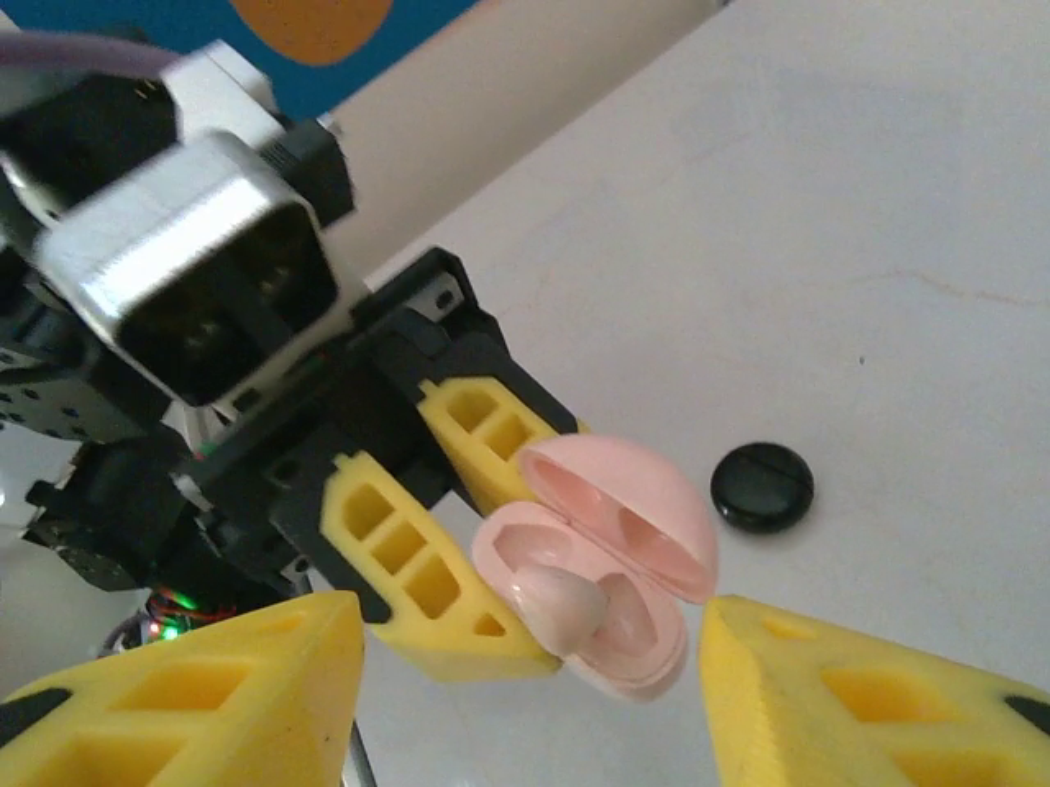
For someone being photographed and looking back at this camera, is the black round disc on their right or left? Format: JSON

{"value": "left"}

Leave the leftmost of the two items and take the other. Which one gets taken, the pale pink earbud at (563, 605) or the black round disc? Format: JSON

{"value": "the black round disc"}

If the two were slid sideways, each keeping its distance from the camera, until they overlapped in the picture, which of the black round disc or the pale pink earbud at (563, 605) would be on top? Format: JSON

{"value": "the pale pink earbud"}

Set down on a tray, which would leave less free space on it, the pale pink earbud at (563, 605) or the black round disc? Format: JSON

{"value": "the black round disc"}

